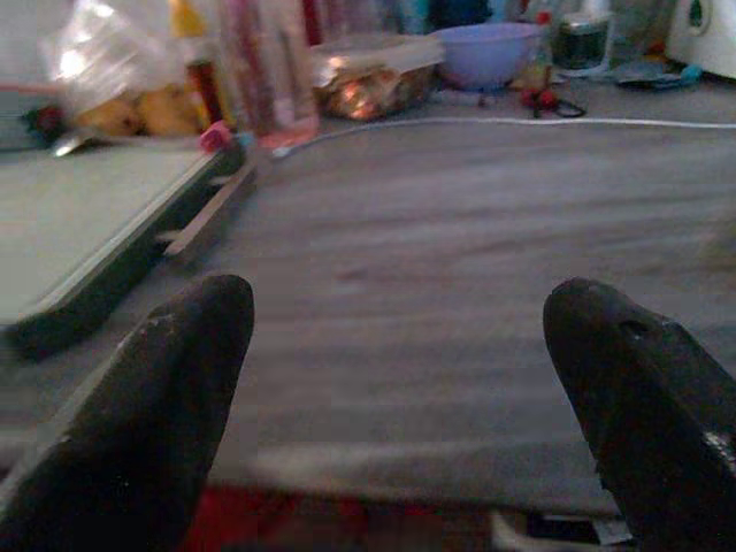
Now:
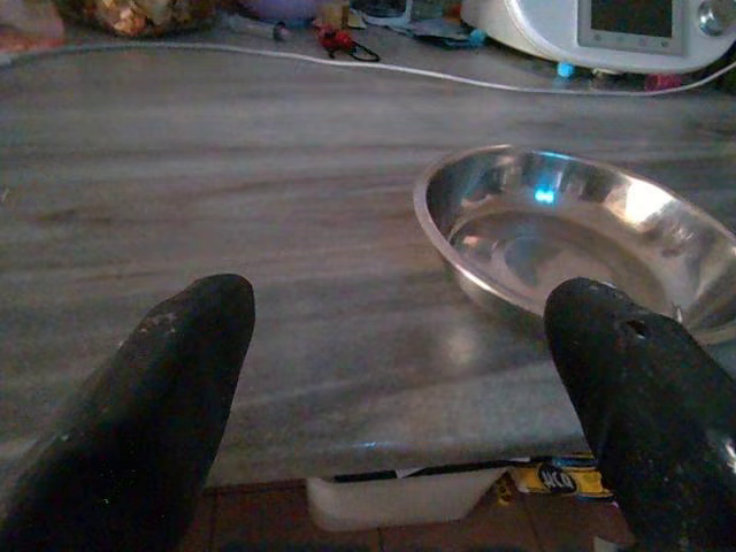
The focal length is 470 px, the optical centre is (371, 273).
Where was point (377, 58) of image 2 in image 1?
[582, 112]
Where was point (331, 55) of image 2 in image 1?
[536, 115]
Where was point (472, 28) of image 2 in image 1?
[682, 64]
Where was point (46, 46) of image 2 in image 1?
[308, 138]
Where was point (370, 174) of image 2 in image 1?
[605, 230]
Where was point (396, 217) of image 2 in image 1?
[641, 273]
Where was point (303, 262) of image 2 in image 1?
hidden
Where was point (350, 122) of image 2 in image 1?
[571, 179]
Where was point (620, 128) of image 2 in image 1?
out of view
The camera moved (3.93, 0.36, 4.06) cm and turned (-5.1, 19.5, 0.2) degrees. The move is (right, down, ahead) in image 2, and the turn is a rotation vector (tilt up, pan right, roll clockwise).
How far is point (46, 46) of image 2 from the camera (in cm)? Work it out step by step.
Same point in image 1: (308, 138)
Lens distortion: small
Corrected for the turn = (308, 138) rotated by (5.1, -19.5, -0.2) degrees = (124, 73)
Parallax in x = 124 − 46 = 78 px
Pixels from centre = 124 − 371 = -247 px
Depth = (focal length × move right − pixels from centre × move ahead) ÷ parallax = (470 × 3.93 − (-247) × 4.06) ÷ 78 = (1847.1 − (-1002.82)) ÷ 78 = 2849.92 ÷ 78 = 36.5 cm
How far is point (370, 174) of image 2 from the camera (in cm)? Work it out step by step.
Same point in image 1: (605, 230)
Lens distortion: small
Corrected for the turn = (605, 230) rotated by (5.1, -19.5, -0.2) degrees = (430, 193)
Parallax in x = 430 − 370 = 60 px
Pixels from centre = 430 − 371 = 59 px
Depth = (focal length × move right − pixels from centre × move ahead) ÷ parallax = (470 × 3.93 − 59 × 4.06) ÷ 60 = (1847.1 − 239.54) ÷ 60 = 1607.56 ÷ 60 = 26.8 cm
